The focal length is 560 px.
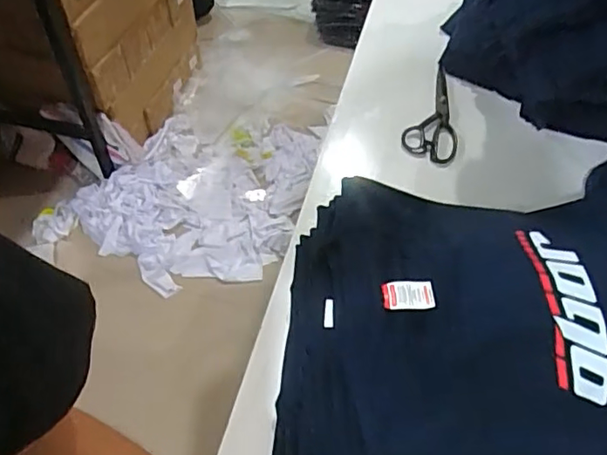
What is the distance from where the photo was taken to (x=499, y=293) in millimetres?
538

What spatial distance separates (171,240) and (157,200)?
18.0 cm

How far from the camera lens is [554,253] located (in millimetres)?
594

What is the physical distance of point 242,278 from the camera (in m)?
1.753

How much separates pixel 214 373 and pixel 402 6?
3.538 feet

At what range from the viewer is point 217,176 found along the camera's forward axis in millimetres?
2025

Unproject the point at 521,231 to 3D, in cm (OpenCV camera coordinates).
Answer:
(23.4, 0.4, 62.1)

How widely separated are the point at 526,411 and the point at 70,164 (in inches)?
73.20

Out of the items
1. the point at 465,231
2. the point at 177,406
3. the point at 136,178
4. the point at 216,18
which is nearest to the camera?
the point at 465,231

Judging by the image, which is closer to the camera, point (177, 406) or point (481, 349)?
point (481, 349)

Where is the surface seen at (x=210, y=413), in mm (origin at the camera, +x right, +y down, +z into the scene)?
(-259, 518, 1545)

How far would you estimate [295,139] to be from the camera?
2.101m

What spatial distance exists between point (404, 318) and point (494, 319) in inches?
3.18

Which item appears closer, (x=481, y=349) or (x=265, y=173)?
(x=481, y=349)

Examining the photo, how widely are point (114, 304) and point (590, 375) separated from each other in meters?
1.461

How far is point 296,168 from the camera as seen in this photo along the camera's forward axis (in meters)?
2.011

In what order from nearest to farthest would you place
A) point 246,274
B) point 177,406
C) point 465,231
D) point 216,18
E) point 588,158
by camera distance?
1. point 465,231
2. point 588,158
3. point 177,406
4. point 246,274
5. point 216,18

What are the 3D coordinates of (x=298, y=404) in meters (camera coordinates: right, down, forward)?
(-0.005, 0.180, 0.568)

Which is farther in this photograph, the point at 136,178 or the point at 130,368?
the point at 136,178

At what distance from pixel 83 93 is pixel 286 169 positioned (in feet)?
2.373

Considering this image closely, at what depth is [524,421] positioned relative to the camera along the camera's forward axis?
20.73 inches

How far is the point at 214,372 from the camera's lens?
159.5cm

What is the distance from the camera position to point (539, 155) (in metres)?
0.801
